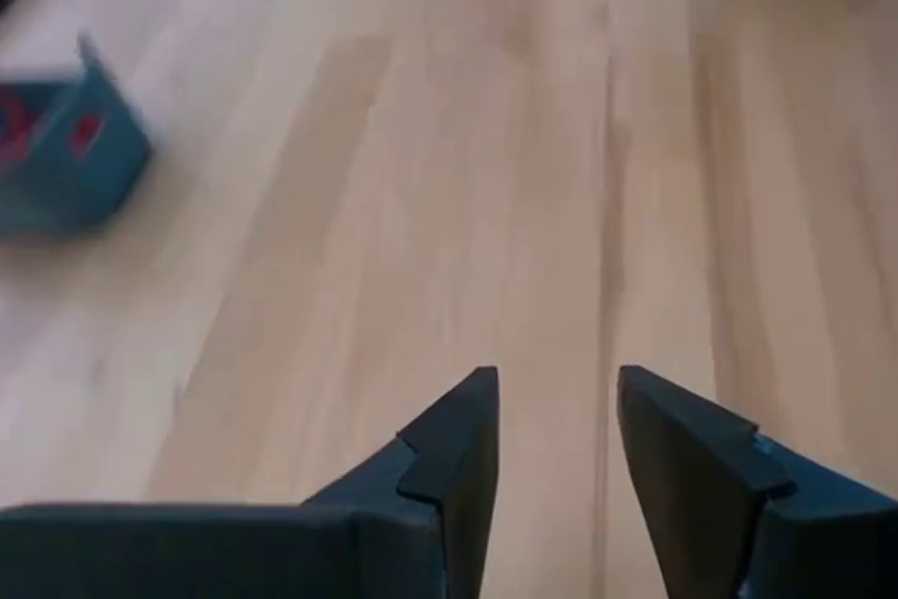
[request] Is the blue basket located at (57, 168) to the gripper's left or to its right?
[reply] left
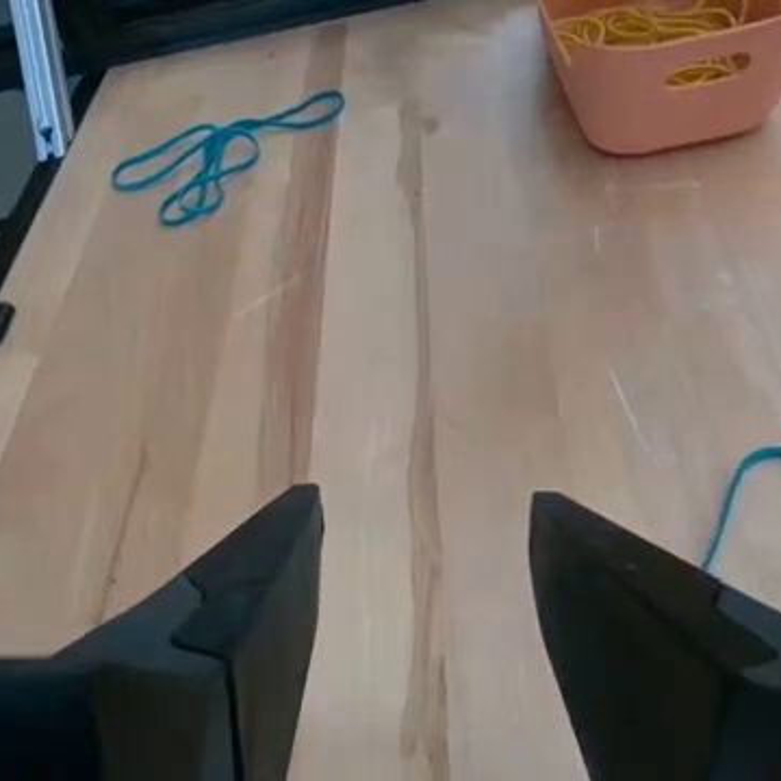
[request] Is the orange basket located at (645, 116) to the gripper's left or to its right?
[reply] right
